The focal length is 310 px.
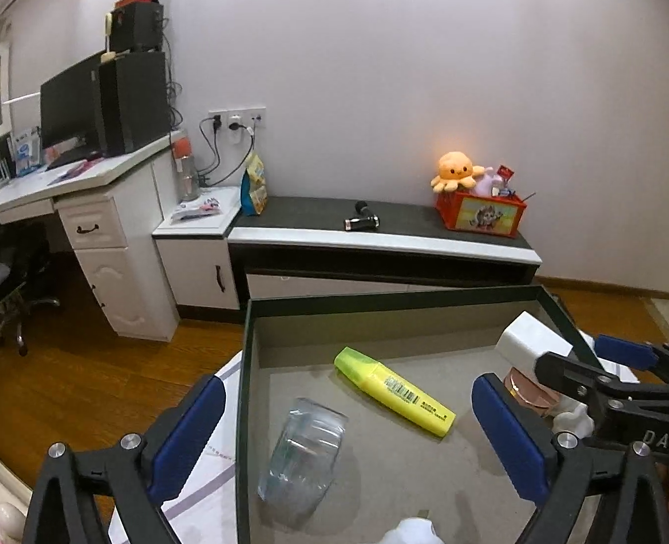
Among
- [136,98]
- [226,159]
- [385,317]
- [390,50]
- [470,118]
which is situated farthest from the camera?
[226,159]

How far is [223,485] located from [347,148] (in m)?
1.18

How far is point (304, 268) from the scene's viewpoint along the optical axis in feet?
3.49

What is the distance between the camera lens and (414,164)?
3.840 ft

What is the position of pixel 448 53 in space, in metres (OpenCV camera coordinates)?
(0.420, -0.839, 0.880)

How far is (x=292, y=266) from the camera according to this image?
3.493ft

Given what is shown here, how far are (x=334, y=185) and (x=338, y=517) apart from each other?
1207 millimetres

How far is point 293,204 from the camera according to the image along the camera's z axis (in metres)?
1.19

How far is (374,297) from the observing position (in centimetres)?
23.3

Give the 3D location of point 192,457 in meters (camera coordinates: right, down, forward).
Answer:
(-0.045, 0.056, 0.074)

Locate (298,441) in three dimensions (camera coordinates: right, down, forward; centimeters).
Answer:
(-1.9, 8.7, 14.0)

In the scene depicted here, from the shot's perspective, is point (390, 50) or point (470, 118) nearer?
point (390, 50)

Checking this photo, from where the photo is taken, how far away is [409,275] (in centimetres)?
105.6

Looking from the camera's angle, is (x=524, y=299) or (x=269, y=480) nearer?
(x=269, y=480)

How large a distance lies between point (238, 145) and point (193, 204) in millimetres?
295

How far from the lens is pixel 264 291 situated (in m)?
1.11

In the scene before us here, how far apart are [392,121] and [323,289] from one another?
70.0 centimetres

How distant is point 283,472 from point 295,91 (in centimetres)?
118.6

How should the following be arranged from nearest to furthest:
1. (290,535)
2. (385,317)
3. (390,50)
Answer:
1. (290,535)
2. (385,317)
3. (390,50)

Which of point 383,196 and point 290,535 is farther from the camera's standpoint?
point 383,196

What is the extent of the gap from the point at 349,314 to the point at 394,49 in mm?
1102

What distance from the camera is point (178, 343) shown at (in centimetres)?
110.0

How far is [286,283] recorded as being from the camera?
1079mm
